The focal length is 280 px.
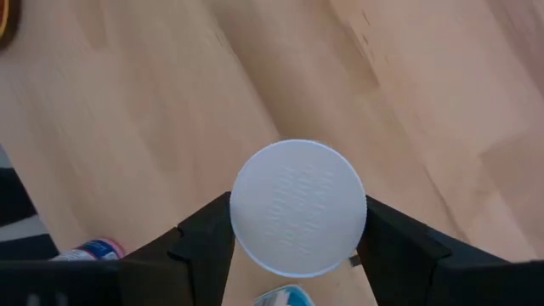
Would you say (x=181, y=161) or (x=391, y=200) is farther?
(x=391, y=200)

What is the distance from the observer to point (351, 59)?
0.913ft

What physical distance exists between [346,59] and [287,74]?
0.062 metres

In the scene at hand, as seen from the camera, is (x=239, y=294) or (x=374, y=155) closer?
(x=239, y=294)

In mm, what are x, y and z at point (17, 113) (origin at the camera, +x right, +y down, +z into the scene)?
(-188, -31, 202)

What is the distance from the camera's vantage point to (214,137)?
0.164 metres

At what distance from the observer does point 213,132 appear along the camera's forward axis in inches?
6.45

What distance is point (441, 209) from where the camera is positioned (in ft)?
0.903

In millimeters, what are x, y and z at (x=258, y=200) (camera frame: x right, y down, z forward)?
(-4, 15, 93)

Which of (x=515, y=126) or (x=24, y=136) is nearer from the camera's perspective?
(x=24, y=136)

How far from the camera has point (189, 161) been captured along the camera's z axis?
0.560 feet

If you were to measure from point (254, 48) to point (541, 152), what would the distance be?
0.967 ft

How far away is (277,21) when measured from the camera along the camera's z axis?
29.1 cm

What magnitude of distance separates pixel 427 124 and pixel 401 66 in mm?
62

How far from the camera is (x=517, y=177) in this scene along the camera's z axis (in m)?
0.257

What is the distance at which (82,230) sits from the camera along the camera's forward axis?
20.1cm

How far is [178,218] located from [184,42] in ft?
0.356

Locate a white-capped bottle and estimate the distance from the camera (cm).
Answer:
(298, 208), 9.2 cm
